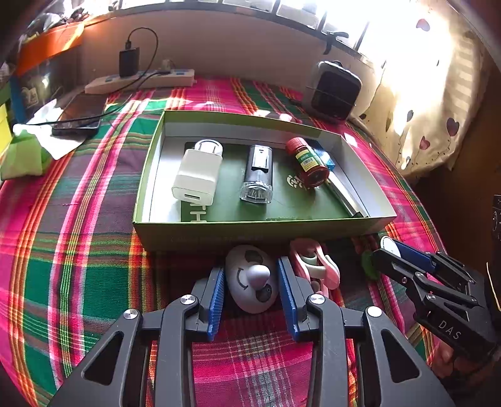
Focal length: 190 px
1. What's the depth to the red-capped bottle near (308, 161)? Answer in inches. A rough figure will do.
7 inches.
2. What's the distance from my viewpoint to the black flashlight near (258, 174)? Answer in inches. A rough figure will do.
Estimated at 6 inches.
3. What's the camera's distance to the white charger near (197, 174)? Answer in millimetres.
The white charger near (197, 174) sits about 143 millimetres away.
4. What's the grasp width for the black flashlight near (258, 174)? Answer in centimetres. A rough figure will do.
Around 2 centimetres across.
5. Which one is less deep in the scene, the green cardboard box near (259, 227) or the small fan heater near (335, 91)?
Should be the green cardboard box.
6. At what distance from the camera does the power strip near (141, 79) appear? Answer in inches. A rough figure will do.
Around 11 inches.
